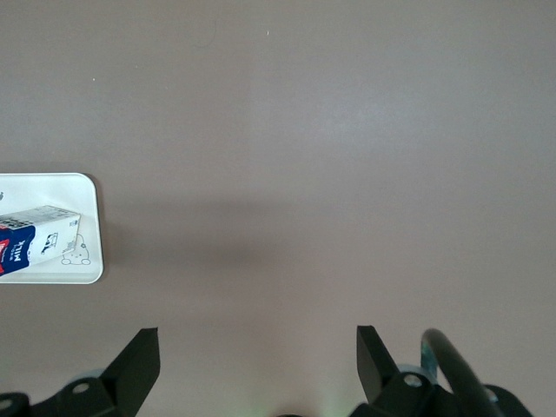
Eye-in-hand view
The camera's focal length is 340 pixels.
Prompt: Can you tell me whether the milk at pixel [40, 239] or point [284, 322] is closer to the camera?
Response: milk at pixel [40, 239]

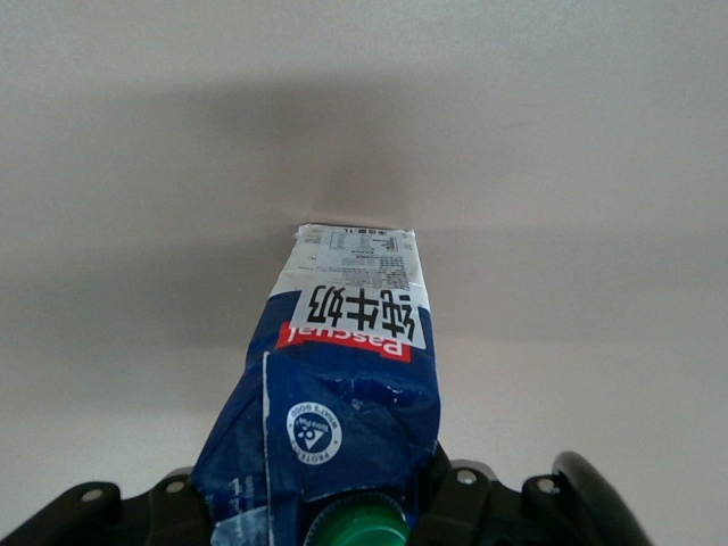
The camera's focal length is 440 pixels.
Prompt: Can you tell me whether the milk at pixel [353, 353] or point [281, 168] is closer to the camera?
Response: milk at pixel [353, 353]

